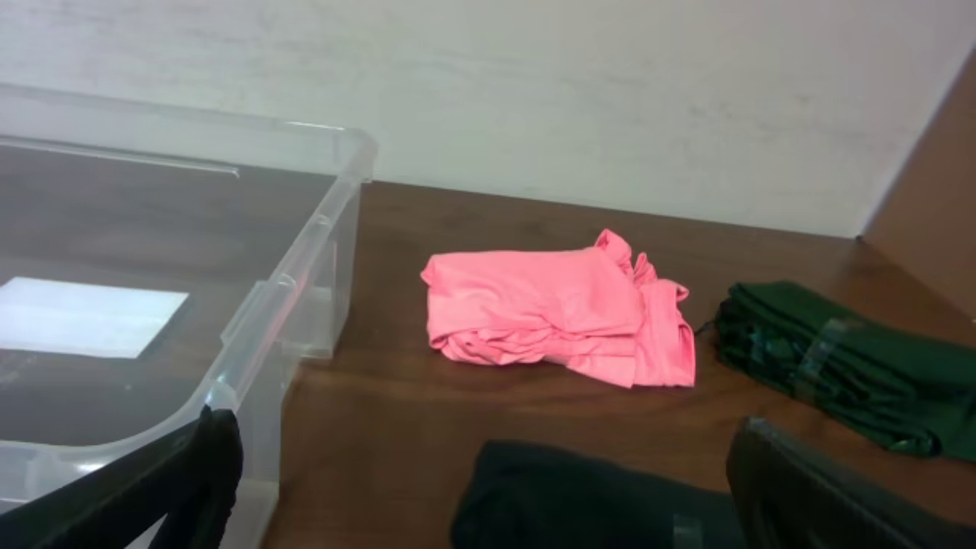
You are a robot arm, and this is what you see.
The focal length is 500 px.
### so is the dark garment @ <551, 497> left of the tool tip or what
no

### up or down in the picture so the gripper points at the dark garment @ <551, 497>
down

### How far must the end effector move forward until its tips are level with the dark garment @ <551, 497>?
about 10.7 cm

### In this image, how far are the gripper's fingertips from the green garment @ <889, 378>?
about 36.2 cm

